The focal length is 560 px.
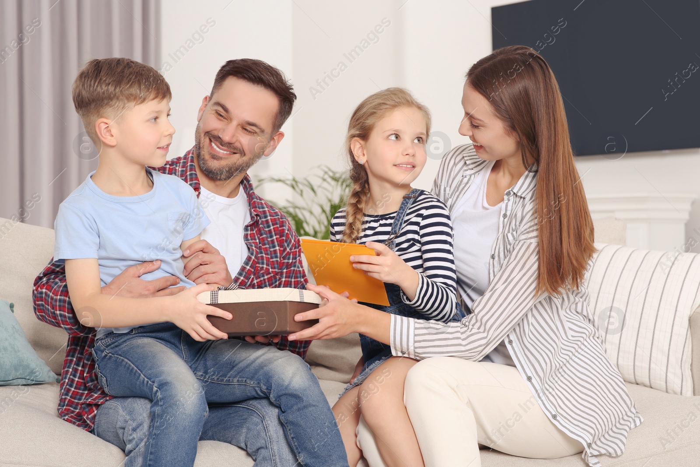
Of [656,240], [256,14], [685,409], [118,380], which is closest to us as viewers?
[118,380]

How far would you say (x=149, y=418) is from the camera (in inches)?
42.2

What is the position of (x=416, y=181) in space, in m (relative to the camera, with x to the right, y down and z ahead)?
(0.42, -0.33, 3.54)

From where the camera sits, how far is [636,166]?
3.27 meters

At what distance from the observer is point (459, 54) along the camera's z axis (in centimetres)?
354

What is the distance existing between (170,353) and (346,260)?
40cm

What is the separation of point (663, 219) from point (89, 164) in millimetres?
3243

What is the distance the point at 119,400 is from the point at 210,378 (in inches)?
7.4

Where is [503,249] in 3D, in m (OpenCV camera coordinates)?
(0.36, 0.04, 1.30)

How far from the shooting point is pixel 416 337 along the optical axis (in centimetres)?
119

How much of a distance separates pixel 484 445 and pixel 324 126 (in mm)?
2911

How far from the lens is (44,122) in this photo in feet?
9.96

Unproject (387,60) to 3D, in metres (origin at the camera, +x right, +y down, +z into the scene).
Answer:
(0.25, -1.15, 3.71)

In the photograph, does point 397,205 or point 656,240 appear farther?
point 656,240

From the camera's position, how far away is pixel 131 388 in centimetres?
111

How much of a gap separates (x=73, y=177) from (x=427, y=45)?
2.28 m

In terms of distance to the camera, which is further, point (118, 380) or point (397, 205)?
point (397, 205)

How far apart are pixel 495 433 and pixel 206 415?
1.95 ft

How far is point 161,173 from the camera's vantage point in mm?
1375

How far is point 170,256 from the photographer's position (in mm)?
1251

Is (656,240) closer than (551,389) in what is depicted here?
No

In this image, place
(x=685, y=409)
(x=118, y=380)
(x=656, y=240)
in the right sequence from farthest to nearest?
(x=656, y=240)
(x=685, y=409)
(x=118, y=380)

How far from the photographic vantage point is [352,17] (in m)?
3.79
